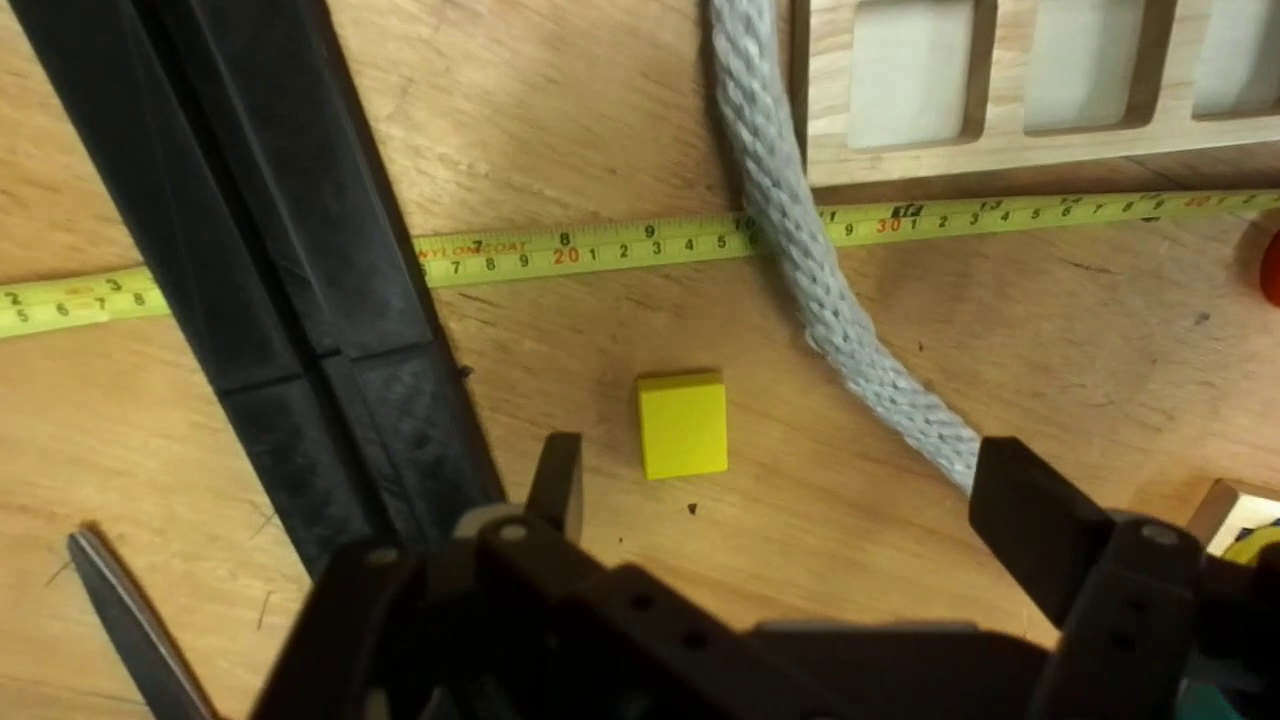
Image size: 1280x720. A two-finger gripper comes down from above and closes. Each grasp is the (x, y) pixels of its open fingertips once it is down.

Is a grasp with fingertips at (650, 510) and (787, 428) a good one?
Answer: No

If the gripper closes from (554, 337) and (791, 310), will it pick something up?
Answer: No

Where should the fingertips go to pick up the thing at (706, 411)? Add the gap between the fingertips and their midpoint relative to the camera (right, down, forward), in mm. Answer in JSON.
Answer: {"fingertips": [[605, 427], [754, 409]], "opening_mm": 49, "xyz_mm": [12, 18, 239]}

